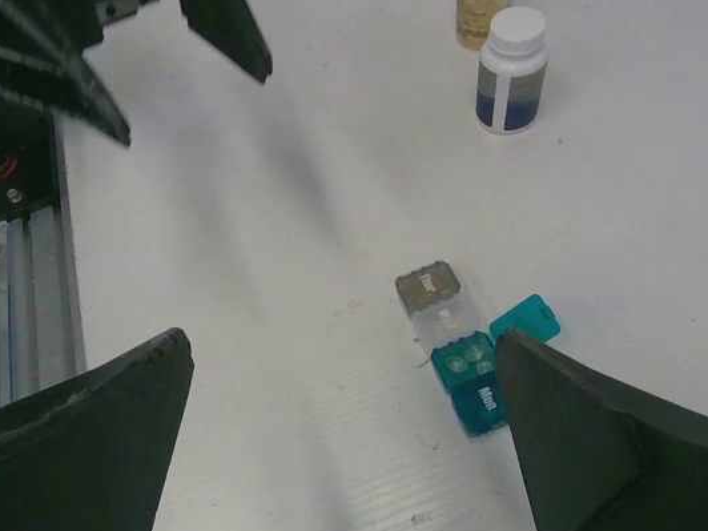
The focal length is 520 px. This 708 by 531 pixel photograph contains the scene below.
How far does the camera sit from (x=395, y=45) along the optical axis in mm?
513

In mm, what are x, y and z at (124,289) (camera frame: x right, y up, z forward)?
(-184, -19, 411)

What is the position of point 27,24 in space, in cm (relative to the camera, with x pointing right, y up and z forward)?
(-13.0, 9.6, 20.6)

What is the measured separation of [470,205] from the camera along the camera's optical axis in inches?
15.91

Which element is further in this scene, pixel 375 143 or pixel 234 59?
pixel 375 143

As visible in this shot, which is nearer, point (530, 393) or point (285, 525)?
point (530, 393)

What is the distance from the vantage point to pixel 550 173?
40.8cm

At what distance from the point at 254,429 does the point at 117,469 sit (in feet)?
0.815

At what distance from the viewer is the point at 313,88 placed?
499 millimetres

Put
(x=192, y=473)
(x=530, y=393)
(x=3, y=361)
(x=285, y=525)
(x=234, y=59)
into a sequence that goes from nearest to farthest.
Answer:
(x=530, y=393) < (x=234, y=59) < (x=285, y=525) < (x=192, y=473) < (x=3, y=361)

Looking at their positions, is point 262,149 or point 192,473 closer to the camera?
point 192,473

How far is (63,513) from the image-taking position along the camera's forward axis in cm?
8.2

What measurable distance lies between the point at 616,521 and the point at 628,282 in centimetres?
30.8

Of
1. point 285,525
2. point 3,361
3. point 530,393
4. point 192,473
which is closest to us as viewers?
point 530,393

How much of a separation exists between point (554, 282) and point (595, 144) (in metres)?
0.134

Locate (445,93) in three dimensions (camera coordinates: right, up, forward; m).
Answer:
(0.082, 0.154, 0.469)

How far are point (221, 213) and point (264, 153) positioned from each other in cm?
7.0

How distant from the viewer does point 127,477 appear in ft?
0.344

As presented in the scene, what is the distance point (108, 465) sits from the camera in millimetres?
97

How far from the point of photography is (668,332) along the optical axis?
33.2 cm

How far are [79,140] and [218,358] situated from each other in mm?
296

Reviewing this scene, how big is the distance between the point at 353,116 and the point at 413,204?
11.5cm

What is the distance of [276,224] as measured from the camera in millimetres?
422
